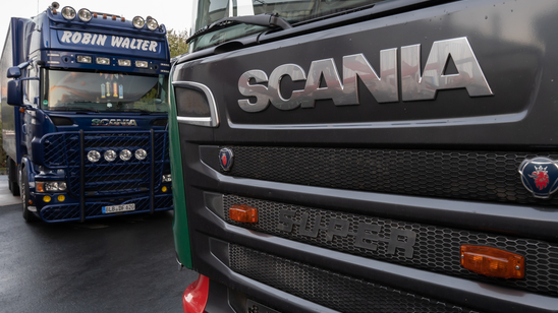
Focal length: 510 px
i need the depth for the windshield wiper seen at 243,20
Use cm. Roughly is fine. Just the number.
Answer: 306
